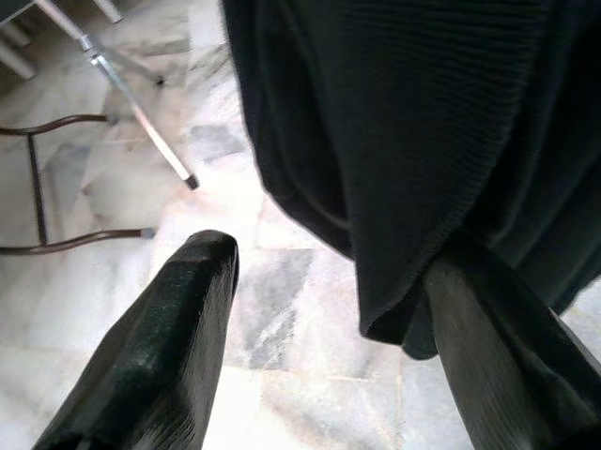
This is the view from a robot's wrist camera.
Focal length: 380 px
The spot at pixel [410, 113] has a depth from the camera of 6.7 cm.
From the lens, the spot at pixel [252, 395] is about 71.6 cm away.
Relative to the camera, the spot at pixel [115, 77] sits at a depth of 82.8 cm.
